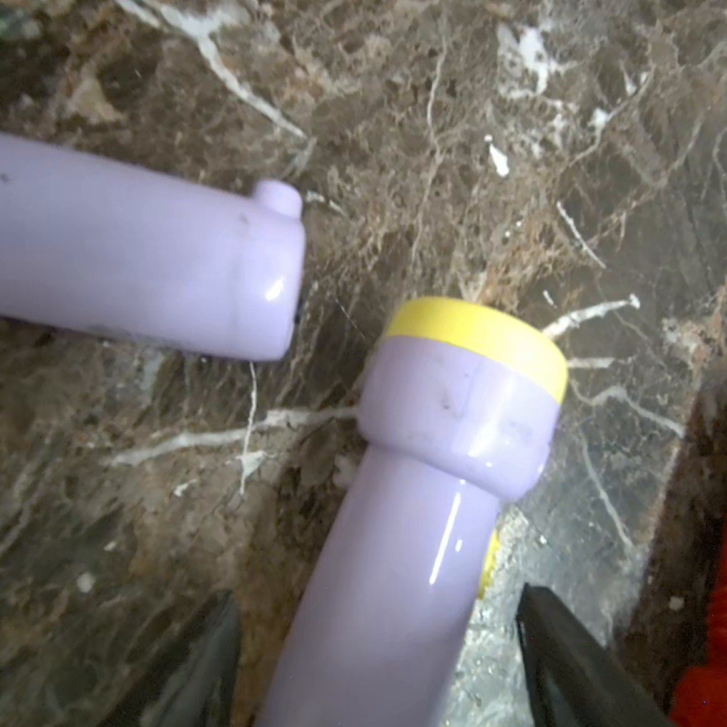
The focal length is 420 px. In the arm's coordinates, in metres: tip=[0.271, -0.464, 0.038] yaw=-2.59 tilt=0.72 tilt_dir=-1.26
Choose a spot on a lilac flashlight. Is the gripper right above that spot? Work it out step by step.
Lilac flashlight: pixel (433, 486)
Spot straight below the gripper: (379, 612)
Error right in the image ≈ 0.007 m
Error up in the image ≈ 0.026 m
Image right, in the arm's axes = (cos(yaw), sin(yaw)) = (cos(-2.59), sin(-2.59)) = (-0.852, -0.524)
Image up, in the arm's axes = (-sin(yaw), cos(yaw)) = (0.524, -0.852)
Move = error right · image right + error up · image up = 0.007 · (-0.852, -0.524) + 0.026 · (0.524, -0.852) = (0.008, -0.026) m
Goal = tip + move = (0.271, -0.464) + (0.008, -0.026) = (0.279, -0.490) m
Length of the move = √(0.008² + (-0.026)²) = 0.027 m
Lined up (within 0.02 m)? 0.027 ≥ 0.02, so no
